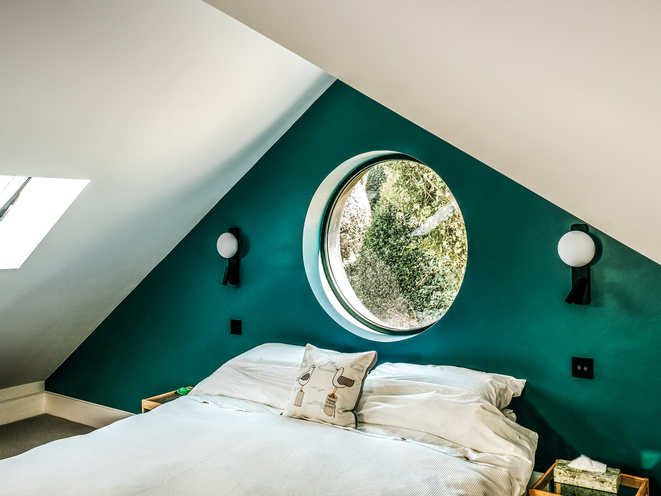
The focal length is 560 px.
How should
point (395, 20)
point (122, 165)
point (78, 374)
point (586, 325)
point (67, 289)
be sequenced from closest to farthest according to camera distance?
point (395, 20), point (586, 325), point (122, 165), point (67, 289), point (78, 374)

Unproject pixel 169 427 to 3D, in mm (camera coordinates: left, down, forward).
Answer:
(737, 822, 2580)

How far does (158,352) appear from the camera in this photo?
4152 mm

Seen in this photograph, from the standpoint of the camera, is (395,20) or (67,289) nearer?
(395,20)

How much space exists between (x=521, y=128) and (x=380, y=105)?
1.95m

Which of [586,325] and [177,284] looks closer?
[586,325]

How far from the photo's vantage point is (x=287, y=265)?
354cm

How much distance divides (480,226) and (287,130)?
4.72 feet

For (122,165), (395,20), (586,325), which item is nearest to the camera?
(395,20)

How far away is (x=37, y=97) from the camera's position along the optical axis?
7.62 ft

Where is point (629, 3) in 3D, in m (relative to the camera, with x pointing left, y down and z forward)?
(-0.39, -0.32, 0.72)

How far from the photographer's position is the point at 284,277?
140 inches

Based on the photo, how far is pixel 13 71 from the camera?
217cm

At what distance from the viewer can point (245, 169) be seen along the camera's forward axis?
3.72 meters

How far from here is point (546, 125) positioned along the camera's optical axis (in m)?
1.20

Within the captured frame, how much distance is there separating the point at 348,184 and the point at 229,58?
1121 mm

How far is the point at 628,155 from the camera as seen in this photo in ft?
3.61

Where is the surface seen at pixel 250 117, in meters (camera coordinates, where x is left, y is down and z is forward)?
(0.46, -0.75, 3.22)

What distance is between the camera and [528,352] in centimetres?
269

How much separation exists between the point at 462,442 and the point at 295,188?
6.11 ft

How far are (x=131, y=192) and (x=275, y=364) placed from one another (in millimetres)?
1289

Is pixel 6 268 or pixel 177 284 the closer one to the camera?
pixel 6 268
